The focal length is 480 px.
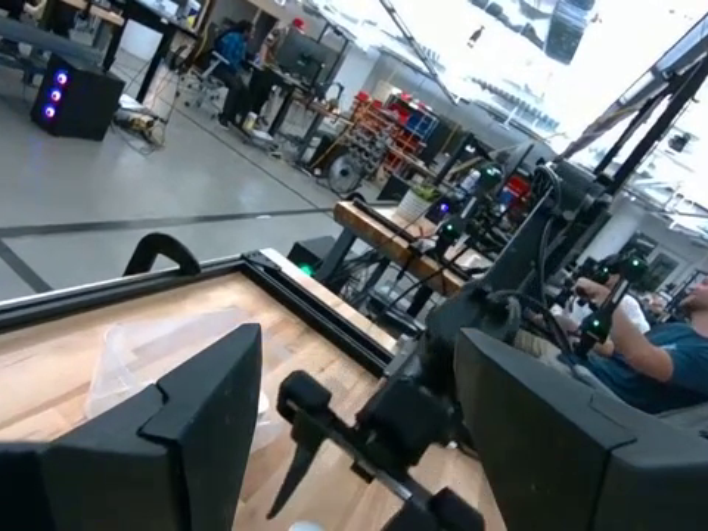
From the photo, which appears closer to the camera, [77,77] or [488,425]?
[488,425]

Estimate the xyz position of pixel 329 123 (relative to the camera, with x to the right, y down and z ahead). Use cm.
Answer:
(-27.2, -155.1, 521.3)

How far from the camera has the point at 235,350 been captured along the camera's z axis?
0.290ft

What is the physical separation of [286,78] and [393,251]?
3.902m

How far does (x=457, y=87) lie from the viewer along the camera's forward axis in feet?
16.911

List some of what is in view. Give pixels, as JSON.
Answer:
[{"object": "table", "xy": [342, 462]}]

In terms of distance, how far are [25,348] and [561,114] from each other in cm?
528.5

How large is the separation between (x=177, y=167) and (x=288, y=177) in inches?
55.15

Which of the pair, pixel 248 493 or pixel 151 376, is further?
pixel 151 376

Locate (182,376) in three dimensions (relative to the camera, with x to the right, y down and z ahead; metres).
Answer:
(-0.028, 0.018, 0.076)

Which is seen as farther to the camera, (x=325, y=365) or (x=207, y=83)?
(x=207, y=83)

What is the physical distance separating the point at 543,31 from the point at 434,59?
3.511 ft

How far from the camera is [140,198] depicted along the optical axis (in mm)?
3165

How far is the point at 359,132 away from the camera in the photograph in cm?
504.5

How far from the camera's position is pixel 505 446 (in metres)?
0.084

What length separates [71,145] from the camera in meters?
3.315

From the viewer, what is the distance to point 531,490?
7.6cm

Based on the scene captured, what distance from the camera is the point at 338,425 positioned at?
0.397 m
